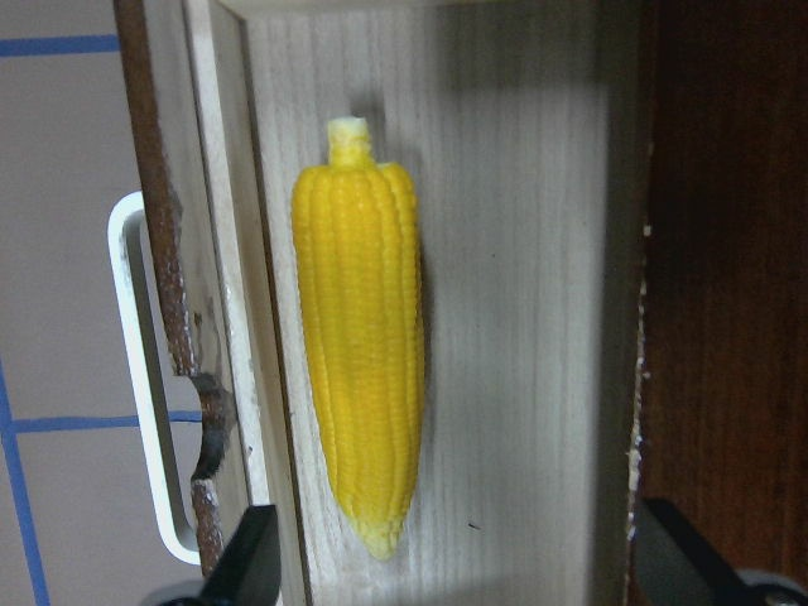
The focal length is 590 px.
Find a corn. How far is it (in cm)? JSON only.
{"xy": [355, 227], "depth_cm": 20.9}
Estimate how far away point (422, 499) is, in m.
0.28
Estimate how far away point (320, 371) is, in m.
0.23
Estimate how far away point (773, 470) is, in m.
0.20
